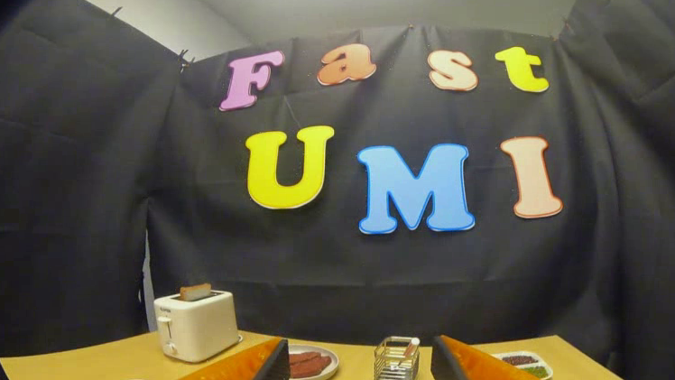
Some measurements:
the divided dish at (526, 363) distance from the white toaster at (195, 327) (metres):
0.720
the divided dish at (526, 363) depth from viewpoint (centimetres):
39.6
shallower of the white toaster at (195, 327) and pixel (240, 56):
white toaster at (195, 327)
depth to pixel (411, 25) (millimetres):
1083
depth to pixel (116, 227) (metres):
0.983
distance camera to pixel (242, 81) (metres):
1.186
